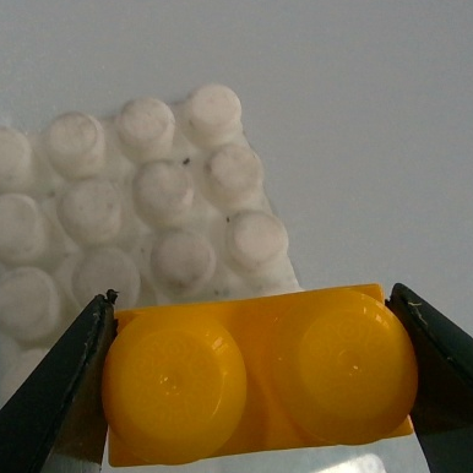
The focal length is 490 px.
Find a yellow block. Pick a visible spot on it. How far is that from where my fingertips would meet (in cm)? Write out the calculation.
Where the fingertips would meet: pixel (235, 288), depth ≈ 10.2 cm
Yellow block: pixel (310, 368), depth ≈ 8.2 cm
Forward = object depth - fingertip depth = 8.2 - 10.2 = -2.0 cm
Right of the fingertips ≈ 1.1 cm
Down from the fingertips ≈ 0.9 cm
Distance = sqrt(forward^2 + right^2 + down^2) = sqrt((-2.0)^2 + 1.1^2 + 0.9^2) = 2.5 cm
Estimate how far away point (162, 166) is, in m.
0.207
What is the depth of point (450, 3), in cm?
28.8
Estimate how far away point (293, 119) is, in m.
0.249
